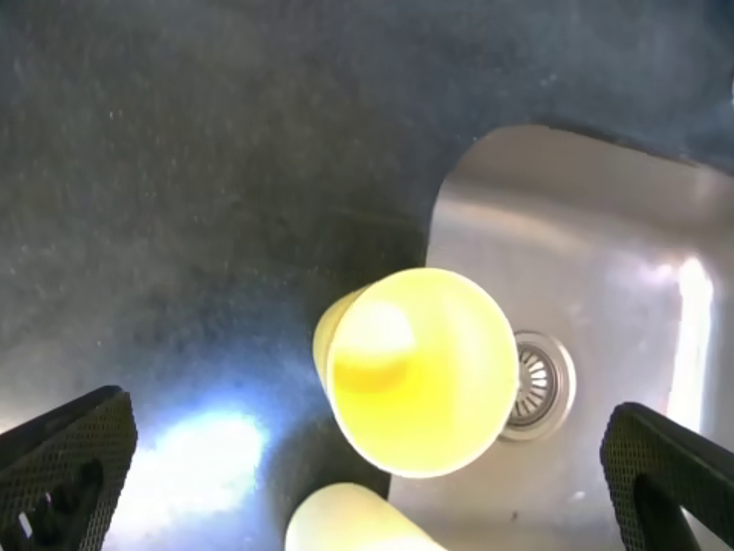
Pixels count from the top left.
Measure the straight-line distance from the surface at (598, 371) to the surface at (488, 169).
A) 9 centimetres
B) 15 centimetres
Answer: B
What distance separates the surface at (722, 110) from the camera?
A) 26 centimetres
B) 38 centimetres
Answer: B
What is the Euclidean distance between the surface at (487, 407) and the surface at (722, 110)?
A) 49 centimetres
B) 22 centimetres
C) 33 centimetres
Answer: C
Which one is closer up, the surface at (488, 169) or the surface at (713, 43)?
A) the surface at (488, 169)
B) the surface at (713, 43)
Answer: A
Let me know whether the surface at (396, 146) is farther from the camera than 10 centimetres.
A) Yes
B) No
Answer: A
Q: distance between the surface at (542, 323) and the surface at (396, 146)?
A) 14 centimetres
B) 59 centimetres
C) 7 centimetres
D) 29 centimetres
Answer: A
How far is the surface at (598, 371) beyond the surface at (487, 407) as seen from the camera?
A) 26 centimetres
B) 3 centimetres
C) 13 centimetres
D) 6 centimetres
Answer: C
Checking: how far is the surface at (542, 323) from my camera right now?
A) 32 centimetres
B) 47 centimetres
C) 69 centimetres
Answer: A
